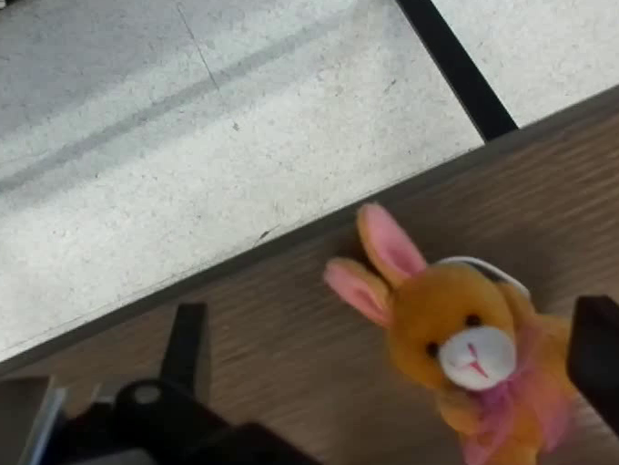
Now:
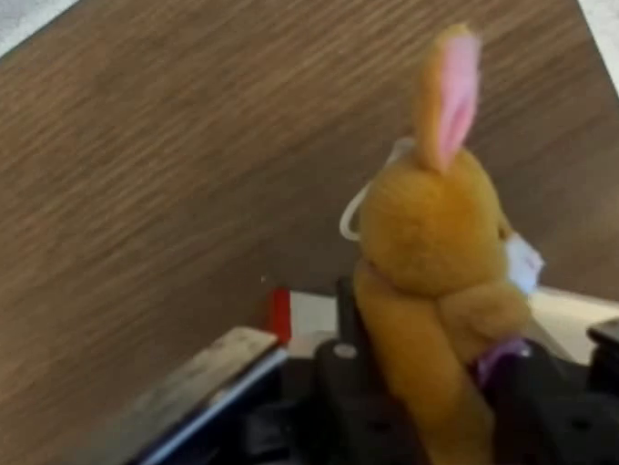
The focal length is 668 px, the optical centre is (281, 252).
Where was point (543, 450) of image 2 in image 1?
on the gripper
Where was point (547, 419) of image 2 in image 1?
on the gripper
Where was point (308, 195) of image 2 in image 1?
out of view
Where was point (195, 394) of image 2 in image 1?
on the gripper
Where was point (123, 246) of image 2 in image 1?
out of view
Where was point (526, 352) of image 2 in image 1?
on the gripper
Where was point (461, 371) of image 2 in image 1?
on the gripper
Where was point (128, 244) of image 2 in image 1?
out of view
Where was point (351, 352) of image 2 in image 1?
on the gripper
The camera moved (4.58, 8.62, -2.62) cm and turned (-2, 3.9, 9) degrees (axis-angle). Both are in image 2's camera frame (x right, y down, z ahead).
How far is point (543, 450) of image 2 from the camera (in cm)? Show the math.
In image 1: it moves with the camera, so can't triangulate
Depth by eye ≈ 9.2 cm
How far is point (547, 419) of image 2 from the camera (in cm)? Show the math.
In image 1: it moves with the camera, so can't triangulate
Depth by eye ≈ 9.7 cm
